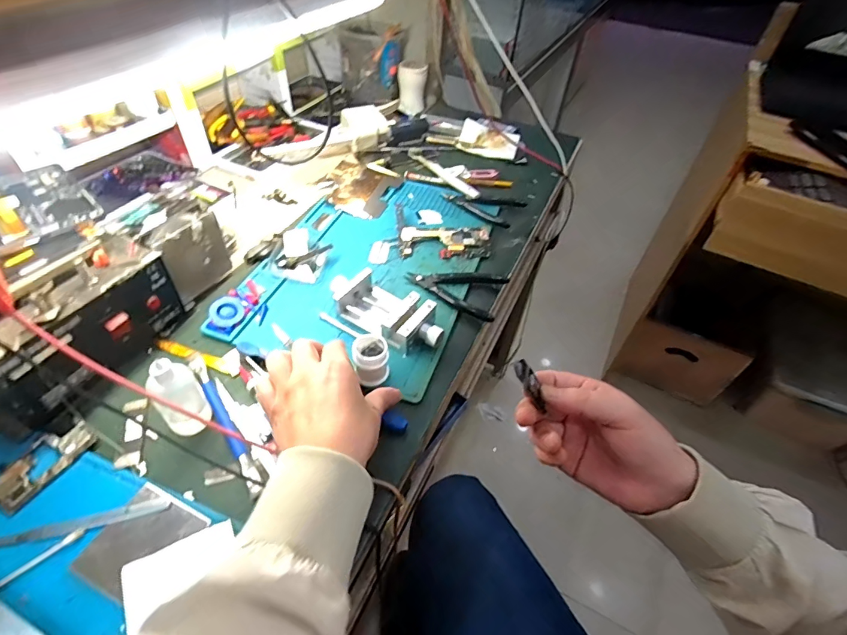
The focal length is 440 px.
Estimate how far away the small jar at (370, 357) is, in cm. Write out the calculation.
Opposite edges: (369, 333), (369, 388)
True span parallel to the image plane ≈ 5.3 cm
Span in pixels = 388 - 333 = 55 px
Depth = focal length * true span / span in pixels = 440 * 5.3 / 55 = 42.4 cm
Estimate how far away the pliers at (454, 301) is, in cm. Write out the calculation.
Opposite edges: (409, 281), (488, 311)
True span parallel to the image plane ≈ 10.1 cm
Span in pixels = sqrt((488 - 409)^2 + (311 - 281)^2) = 85 px
Depth = focal length * true span / span in pixels = 440 * 10.1 / 85 = 52.3 cm
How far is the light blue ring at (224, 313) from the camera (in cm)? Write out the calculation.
Opposite edges: (208, 313), (246, 313)
True span parallel to the image plane ≈ 4.1 cm
Span in pixels = 246 - 208 = 38 px
Depth = focal length * true span / span in pixels = 440 * 4.1 / 38 = 47.5 cm
